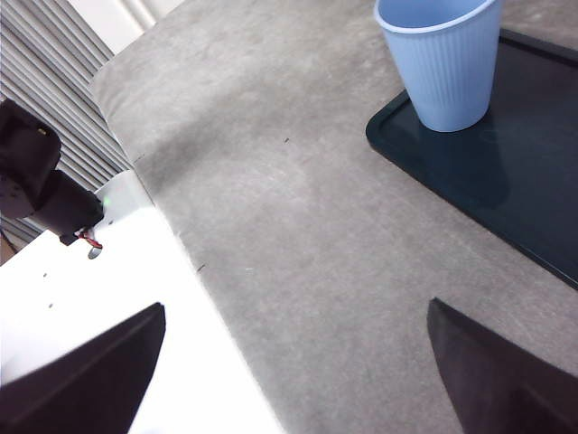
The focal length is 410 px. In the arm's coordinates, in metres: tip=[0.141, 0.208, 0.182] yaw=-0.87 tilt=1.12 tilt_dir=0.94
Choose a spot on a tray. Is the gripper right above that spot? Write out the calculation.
Tray: at (506, 173)
Where the gripper would land: (416, 431)
Gap right in the image ≈ 0.097 m
Gap up in the image ≈ 0.162 m
Image right, in the arm's axes = (cos(yaw), sin(yaw)) = (cos(-0.87), sin(-0.87)) = (0.645, -0.764)
Image up, in the arm's axes = (-sin(yaw), cos(yaw)) = (0.764, 0.645)
Move = gap right × image right + gap up × image up = 0.097 × (0.645, -0.764) + 0.162 × (0.764, 0.645) = (0.186, 0.030) m
Target = tip + move = (0.141, 0.208) + (0.186, 0.030) = (0.327, 0.238) m
Length of the move = √(0.186² + 0.030²) = 0.188 m
Lined up (within 0.02 m)? 0.188 ≥ 0.02, so no
